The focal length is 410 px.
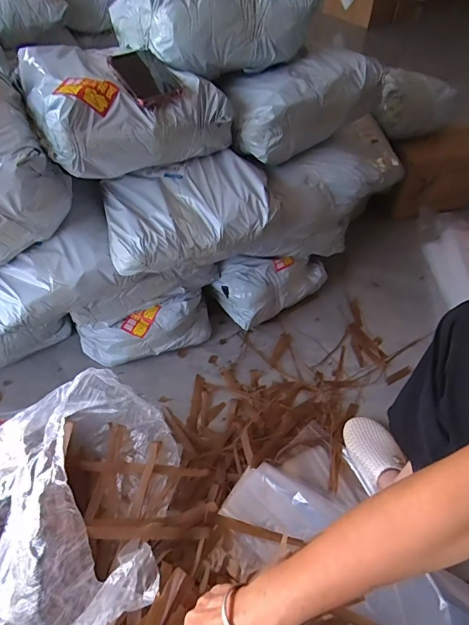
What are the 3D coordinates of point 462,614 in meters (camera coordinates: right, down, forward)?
(0.328, 0.434, 0.584)

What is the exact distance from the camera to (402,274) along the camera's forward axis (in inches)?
42.23

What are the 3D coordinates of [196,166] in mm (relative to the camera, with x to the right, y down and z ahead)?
(-69, -268, 745)

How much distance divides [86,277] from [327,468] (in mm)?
554

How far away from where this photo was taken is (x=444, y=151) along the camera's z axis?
1.12 m

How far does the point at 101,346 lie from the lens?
34.30 inches

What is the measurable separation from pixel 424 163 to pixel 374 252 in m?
0.28

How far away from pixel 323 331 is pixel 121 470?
1.748ft

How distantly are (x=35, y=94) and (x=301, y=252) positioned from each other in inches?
22.93

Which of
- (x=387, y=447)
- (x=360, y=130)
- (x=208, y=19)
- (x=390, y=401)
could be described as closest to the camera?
(x=208, y=19)

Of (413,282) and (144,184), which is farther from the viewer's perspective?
(413,282)

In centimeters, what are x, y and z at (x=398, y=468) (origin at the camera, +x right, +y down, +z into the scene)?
(27.9, 26.5, 69.2)

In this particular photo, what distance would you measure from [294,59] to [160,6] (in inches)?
10.70

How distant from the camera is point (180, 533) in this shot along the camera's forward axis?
0.63 metres

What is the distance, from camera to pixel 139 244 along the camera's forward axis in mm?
671

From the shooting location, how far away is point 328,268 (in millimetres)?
1044

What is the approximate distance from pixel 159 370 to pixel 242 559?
1.348 feet

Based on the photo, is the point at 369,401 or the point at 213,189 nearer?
the point at 213,189

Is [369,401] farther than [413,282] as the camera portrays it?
No

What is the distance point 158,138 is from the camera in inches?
25.94

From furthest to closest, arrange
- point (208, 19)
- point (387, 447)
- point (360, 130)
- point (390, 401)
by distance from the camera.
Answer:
1. point (360, 130)
2. point (390, 401)
3. point (387, 447)
4. point (208, 19)

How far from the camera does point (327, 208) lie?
843 mm

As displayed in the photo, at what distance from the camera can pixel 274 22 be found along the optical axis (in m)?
0.69
